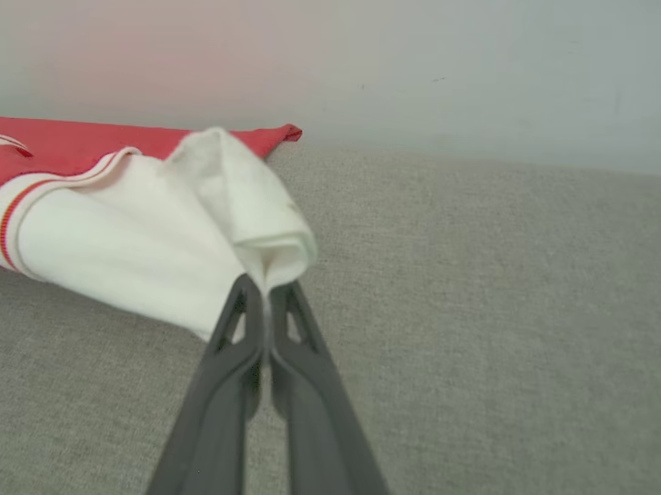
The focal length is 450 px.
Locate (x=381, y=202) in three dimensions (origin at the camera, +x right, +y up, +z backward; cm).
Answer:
(3.1, 2.9, -29.5)

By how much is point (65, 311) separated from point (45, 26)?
380mm

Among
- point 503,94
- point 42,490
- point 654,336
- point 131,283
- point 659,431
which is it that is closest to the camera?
point 131,283

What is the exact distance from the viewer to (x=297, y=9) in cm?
40.7

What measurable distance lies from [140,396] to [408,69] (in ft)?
1.243

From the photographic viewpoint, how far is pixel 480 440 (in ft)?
0.642

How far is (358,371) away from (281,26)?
342mm

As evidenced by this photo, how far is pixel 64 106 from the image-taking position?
0.504 m

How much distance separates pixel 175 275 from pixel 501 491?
0.154 metres

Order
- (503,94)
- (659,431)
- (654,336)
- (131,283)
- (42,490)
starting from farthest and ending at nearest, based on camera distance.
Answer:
(503,94)
(654,336)
(659,431)
(42,490)
(131,283)

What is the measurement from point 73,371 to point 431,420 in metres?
0.168

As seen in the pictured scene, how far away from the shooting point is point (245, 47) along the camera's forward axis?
1.430 feet

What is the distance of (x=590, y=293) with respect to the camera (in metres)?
0.254

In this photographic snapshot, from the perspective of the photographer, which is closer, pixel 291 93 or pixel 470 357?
pixel 470 357

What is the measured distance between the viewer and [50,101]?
1.643ft

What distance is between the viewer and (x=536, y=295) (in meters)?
0.250

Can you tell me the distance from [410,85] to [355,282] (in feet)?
0.915

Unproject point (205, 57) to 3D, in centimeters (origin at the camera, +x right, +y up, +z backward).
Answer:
(-12.7, 19.5, -44.6)

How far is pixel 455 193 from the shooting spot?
0.308 meters

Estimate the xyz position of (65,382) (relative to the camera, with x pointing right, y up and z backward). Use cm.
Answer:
(-12.6, -6.5, -19.3)

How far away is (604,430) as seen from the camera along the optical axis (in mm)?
205

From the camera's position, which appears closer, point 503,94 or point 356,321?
point 356,321
